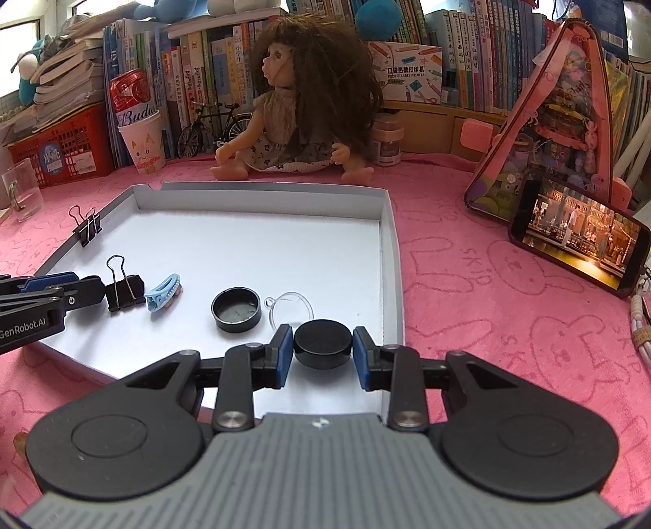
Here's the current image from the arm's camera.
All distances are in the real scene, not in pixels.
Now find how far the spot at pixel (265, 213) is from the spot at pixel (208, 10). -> Close to 43.6 centimeters.
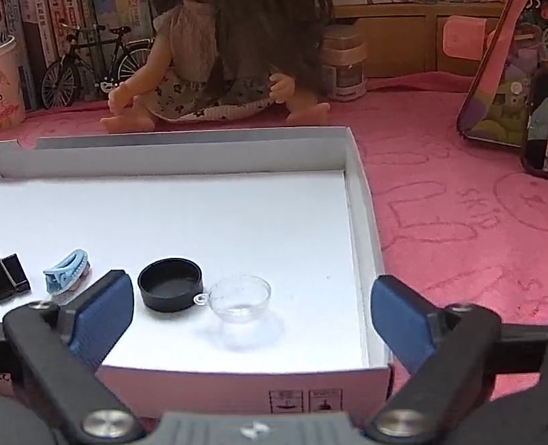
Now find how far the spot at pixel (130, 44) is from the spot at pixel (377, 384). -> Close to 50.0 centimeters.
